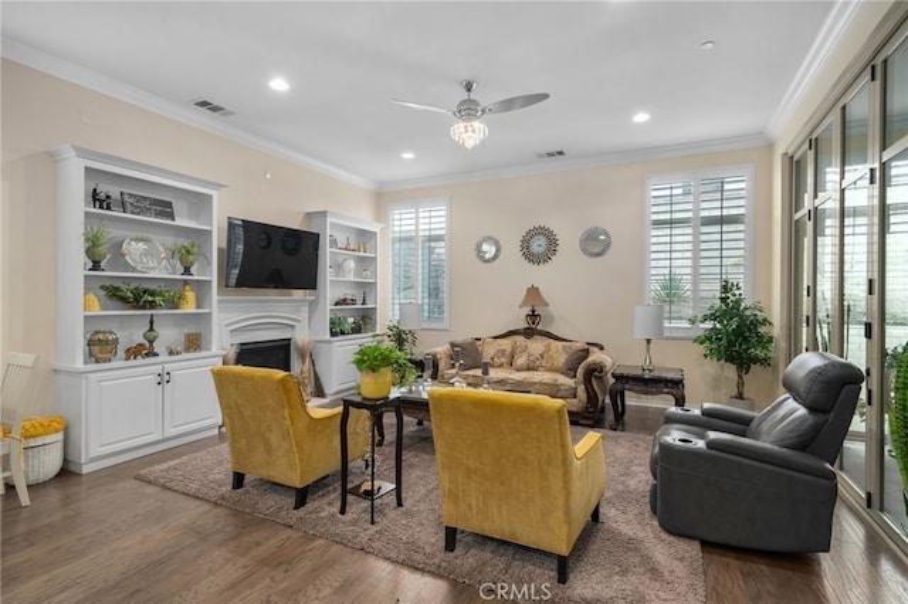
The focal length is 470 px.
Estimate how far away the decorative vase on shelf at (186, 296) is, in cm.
457.0
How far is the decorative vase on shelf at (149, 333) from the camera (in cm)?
424.6
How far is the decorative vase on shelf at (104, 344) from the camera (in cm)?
386.6
